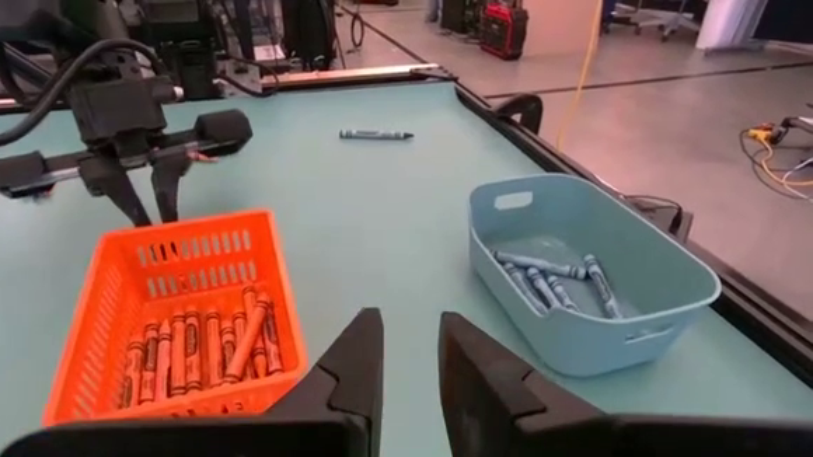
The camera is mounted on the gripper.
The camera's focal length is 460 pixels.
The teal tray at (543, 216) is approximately 16 centimetres in width.
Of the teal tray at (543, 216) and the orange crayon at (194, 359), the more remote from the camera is the teal tray.
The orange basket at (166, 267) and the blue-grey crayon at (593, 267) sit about 31 centimetres from each other.
